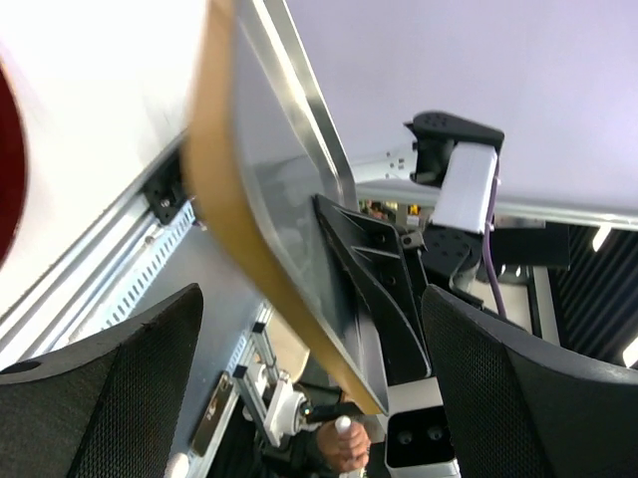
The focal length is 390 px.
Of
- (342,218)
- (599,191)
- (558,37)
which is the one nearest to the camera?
(342,218)

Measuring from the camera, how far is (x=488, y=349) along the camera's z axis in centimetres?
8.6

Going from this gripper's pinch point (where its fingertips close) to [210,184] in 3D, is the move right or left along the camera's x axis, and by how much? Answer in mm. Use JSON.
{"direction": "left", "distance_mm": 18}

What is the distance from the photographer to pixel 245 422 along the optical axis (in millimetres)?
1035

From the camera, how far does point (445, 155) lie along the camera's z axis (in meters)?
0.537

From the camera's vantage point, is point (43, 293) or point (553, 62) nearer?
point (43, 293)

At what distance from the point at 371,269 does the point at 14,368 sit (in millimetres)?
192

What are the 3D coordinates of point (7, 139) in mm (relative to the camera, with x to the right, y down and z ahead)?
(-249, -81, 308)

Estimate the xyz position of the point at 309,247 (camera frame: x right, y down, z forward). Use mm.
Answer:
(-5, 3, 181)

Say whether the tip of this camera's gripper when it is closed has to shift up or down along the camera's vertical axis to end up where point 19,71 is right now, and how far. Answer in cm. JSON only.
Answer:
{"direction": "up", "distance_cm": 16.1}

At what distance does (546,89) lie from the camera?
0.679m

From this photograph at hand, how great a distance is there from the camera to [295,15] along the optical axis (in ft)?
2.267

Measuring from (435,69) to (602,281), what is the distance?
3.250 m

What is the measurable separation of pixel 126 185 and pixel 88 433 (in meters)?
0.450

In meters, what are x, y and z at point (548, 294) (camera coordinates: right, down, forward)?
(2.249, 0.522, 3.815)

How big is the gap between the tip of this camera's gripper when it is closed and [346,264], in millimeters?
72

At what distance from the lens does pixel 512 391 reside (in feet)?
0.246

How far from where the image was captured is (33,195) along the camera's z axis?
35.2 centimetres

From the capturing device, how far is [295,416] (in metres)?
1.115

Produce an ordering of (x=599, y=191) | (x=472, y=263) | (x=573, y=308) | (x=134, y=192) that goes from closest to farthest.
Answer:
(x=472, y=263) < (x=134, y=192) < (x=599, y=191) < (x=573, y=308)

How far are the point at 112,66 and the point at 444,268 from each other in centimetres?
40.4

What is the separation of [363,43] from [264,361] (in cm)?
75.9

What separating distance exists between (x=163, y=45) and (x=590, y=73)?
672 millimetres

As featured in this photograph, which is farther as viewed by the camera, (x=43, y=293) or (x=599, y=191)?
(x=599, y=191)

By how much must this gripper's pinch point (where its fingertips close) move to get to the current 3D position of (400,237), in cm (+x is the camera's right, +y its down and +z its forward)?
(5.9, -2.1, 12.4)

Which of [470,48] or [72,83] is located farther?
[470,48]

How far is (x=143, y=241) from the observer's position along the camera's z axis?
50.4cm
